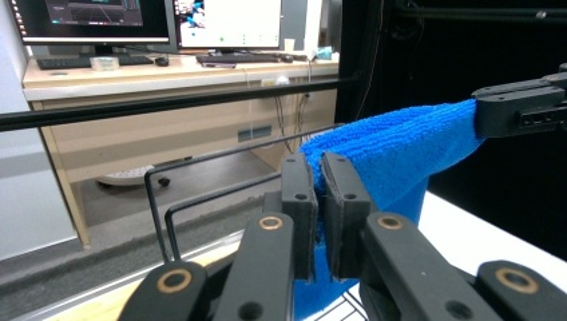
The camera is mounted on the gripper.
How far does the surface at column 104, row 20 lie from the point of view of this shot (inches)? It's roughly 52.5 in from the lens.
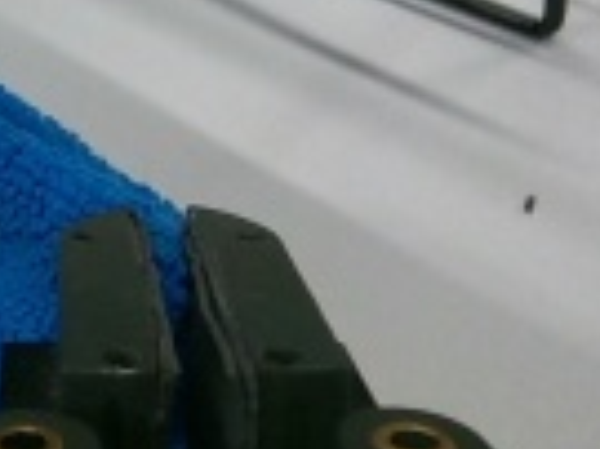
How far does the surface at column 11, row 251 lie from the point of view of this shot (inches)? It's roughly 5.4 in from the lens.
